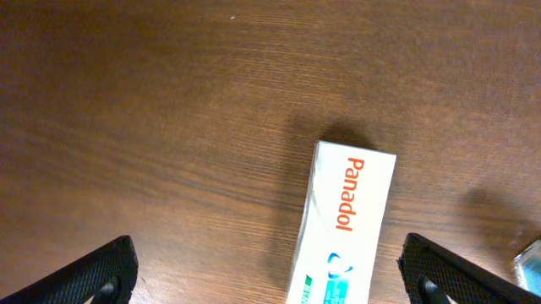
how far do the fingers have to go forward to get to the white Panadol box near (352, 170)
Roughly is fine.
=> 8 cm.
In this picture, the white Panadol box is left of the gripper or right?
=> Right.
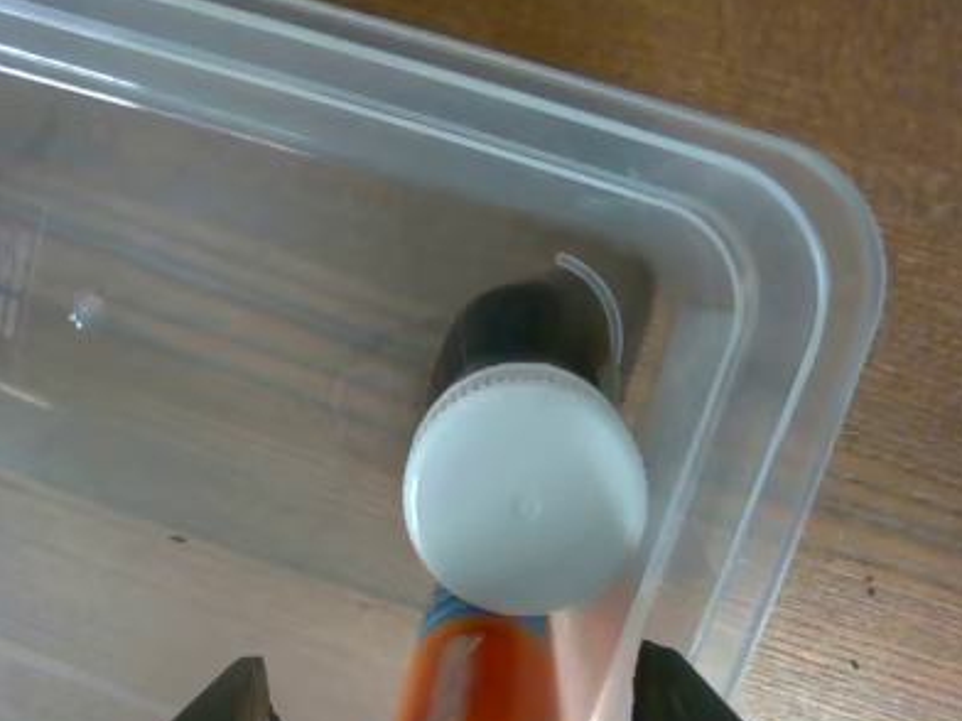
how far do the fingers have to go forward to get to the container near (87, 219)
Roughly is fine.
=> 15 cm.
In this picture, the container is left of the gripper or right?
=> Left.
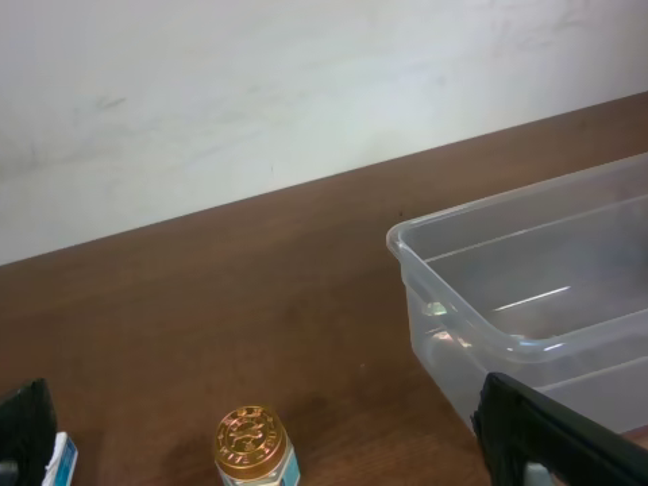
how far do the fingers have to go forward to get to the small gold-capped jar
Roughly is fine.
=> 8 cm.
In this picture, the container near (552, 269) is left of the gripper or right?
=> Right.
